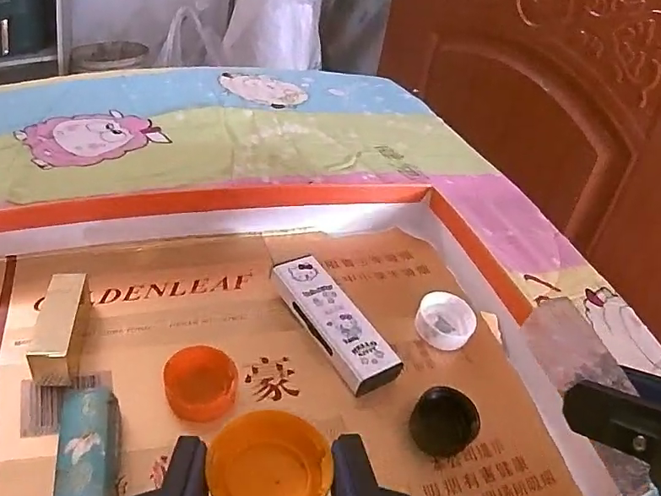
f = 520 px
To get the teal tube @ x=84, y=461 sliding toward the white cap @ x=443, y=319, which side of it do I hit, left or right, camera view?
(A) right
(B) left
B
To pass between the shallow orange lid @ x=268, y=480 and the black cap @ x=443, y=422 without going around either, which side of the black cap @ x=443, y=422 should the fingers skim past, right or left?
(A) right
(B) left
B
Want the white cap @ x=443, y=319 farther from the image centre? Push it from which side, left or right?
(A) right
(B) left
B
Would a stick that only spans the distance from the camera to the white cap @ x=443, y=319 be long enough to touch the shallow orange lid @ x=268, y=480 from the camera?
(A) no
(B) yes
B
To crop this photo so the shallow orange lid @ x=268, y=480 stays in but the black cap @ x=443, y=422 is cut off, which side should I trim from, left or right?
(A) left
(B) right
B
